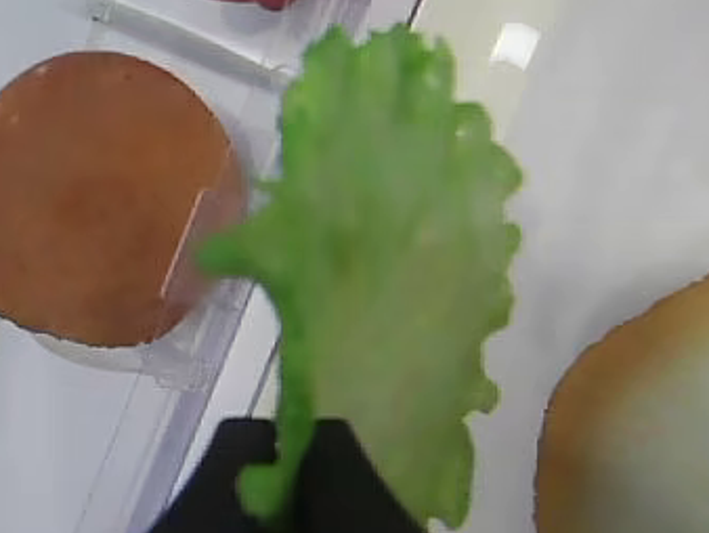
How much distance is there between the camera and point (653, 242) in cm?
23.7

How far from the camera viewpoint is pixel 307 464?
105 mm

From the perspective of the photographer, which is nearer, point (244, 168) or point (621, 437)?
point (621, 437)

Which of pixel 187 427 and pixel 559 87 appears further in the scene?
pixel 187 427

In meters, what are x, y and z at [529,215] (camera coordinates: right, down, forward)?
(0.044, -0.013, 0.262)

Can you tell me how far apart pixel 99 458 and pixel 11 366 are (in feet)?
0.297

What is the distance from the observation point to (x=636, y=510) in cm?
21.1

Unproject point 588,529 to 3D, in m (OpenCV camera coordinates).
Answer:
(0.048, 0.055, 0.218)

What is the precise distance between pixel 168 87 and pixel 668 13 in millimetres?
148

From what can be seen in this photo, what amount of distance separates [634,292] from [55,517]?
265 millimetres

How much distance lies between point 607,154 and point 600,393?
0.203 ft

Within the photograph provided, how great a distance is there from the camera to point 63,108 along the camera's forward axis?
29.7 cm

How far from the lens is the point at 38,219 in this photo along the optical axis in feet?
0.985

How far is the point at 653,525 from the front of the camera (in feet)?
0.683

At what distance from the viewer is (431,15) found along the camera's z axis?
11.64 inches

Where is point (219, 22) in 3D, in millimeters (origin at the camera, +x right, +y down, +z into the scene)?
(-51, -93, 385)

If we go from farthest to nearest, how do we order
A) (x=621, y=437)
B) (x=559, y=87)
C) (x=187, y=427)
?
(x=187, y=427)
(x=559, y=87)
(x=621, y=437)

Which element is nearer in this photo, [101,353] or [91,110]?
[91,110]

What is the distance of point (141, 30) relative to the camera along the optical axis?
425 mm

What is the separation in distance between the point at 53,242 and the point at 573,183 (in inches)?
6.02

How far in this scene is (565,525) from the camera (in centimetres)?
22.1

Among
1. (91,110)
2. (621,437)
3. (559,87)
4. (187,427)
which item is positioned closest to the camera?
(621,437)

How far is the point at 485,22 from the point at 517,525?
0.133m
